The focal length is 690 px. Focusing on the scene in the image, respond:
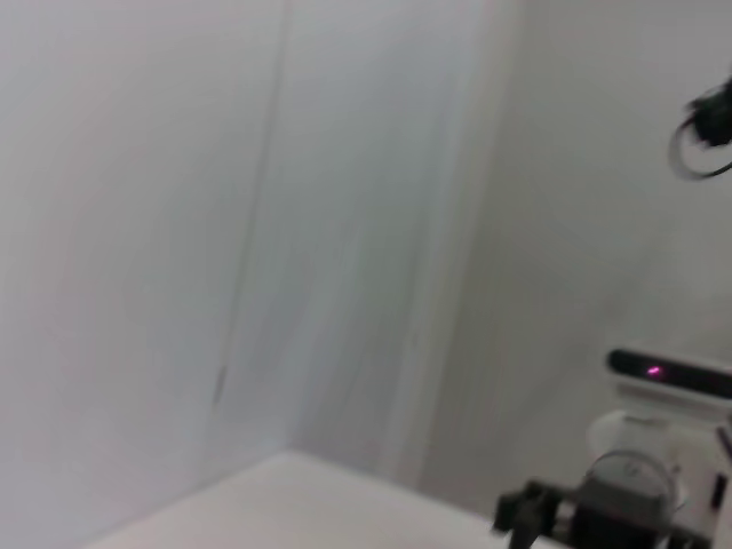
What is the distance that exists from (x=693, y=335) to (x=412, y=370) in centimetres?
71.4

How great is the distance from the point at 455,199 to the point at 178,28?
1009mm

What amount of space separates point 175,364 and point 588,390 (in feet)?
4.385

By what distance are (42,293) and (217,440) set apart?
0.354 metres

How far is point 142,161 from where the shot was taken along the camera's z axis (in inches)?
22.30

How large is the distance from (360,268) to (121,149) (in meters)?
0.575

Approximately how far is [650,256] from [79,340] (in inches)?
58.93

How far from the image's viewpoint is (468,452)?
1.852 m

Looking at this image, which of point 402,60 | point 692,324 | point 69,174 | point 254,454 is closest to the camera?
point 69,174

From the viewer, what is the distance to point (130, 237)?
574 millimetres

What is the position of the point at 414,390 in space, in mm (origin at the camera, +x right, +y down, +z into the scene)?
(129, 259, 1596)

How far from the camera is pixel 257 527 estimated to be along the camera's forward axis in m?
0.710

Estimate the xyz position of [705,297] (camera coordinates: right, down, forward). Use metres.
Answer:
(0.831, 0.048, 1.689)

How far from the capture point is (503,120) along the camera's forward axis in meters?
1.792

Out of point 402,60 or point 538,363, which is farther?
point 538,363

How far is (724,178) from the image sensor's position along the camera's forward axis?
1.671m

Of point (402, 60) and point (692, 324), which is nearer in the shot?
point (402, 60)

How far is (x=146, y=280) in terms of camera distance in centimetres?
60.7

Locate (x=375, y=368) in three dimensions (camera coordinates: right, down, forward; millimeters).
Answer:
(32, 168, 1284)

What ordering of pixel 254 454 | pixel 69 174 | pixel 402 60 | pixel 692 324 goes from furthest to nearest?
pixel 692 324 > pixel 402 60 > pixel 254 454 > pixel 69 174

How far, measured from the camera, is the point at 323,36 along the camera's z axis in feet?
2.631

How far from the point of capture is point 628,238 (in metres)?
1.728
